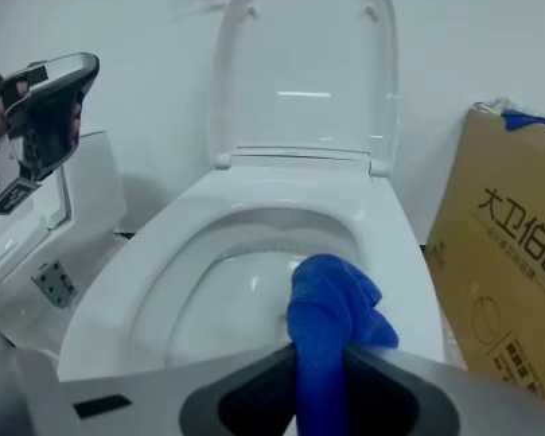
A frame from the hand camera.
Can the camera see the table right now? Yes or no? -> No
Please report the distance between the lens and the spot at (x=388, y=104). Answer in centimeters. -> About 34.8 centimetres
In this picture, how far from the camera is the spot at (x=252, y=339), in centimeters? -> About 36.9 centimetres
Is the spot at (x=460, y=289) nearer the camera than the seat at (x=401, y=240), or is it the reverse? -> The seat at (x=401, y=240)
